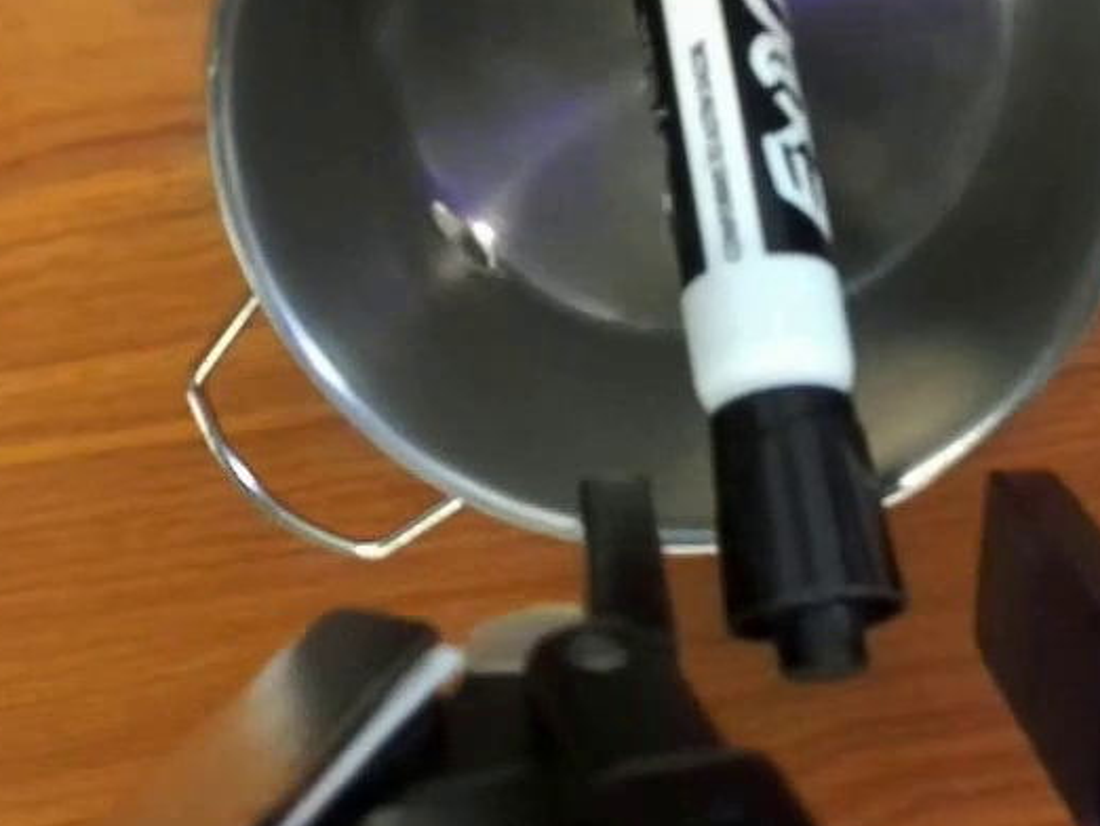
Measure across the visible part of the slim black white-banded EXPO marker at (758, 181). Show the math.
Real size ≈ 1.6 cm
Endpoints: (670, 197), (818, 172)
Size in the image = √((818 − 670)² + (197 − 172)²) = 150 px
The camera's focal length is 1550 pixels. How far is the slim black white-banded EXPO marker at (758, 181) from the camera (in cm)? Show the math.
Depth = focal length × real size / size in the image = 1550 × 1.6 / 150 = 16.5 cm
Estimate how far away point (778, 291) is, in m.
0.165
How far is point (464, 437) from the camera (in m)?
0.188
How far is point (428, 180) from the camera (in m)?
0.232
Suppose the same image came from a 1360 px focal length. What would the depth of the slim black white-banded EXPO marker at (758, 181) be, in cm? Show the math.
Depth = focal length × real size / size in the image = 1360 × 1.6 / 150 = 14.5 cm
